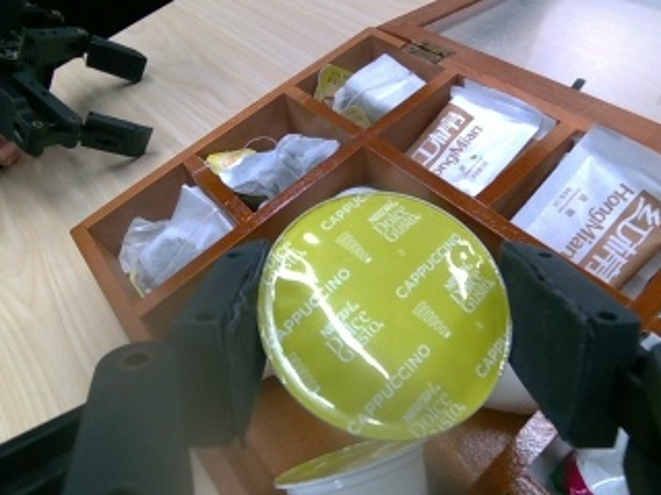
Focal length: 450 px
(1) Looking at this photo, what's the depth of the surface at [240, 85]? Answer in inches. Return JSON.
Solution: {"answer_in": 14}
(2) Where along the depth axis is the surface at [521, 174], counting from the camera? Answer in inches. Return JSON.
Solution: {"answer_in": 7}
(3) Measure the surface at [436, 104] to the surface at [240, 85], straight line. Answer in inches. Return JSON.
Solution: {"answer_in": 7}
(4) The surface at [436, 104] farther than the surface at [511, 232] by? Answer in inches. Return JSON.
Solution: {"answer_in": 2}
